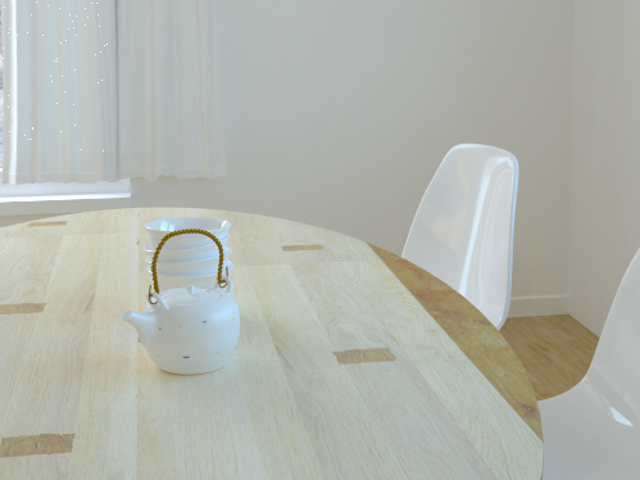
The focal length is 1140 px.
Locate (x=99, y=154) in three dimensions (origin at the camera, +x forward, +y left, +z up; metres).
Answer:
(4.00, 0.77, 0.30)

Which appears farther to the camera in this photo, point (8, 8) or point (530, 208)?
point (530, 208)

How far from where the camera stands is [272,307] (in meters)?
2.06

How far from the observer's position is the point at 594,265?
14.0 feet

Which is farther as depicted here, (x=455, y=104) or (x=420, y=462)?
(x=455, y=104)

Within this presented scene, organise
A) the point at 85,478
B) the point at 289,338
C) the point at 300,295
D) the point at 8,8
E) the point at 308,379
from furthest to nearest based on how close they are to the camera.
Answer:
1. the point at 8,8
2. the point at 300,295
3. the point at 289,338
4. the point at 308,379
5. the point at 85,478

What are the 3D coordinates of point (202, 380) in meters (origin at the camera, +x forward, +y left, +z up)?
(1.69, 0.17, -0.20)

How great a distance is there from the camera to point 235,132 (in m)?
4.21

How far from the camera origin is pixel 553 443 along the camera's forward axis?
7.09 feet

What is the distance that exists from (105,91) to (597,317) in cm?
199

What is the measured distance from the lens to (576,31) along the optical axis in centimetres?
429

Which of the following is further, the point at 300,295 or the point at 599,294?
the point at 599,294

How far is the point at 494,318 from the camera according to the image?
8.92ft

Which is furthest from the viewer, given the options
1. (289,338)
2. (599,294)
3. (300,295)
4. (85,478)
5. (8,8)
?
(599,294)

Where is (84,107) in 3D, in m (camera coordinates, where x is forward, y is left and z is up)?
(3.99, 0.83, 0.47)

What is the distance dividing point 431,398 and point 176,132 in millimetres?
2644

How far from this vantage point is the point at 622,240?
399 centimetres

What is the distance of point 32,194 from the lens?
420 cm

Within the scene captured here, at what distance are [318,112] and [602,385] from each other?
86.5 inches

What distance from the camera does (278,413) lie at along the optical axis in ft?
5.11

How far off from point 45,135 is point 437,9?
1512mm

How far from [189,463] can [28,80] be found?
9.32ft

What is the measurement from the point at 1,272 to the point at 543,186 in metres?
2.61
